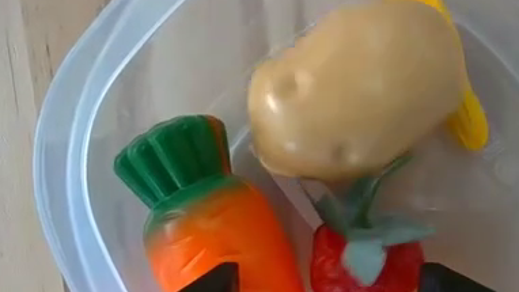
Gripper fixed: must the carrot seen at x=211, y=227 move left to align with it? True or false?
=> false
To get to the carrot in this view, which way must the strawberry seen at x=368, y=257 slide, left or right?
=> left
Which vertical direction in the frame moves the gripper away from the carrot?
=> down
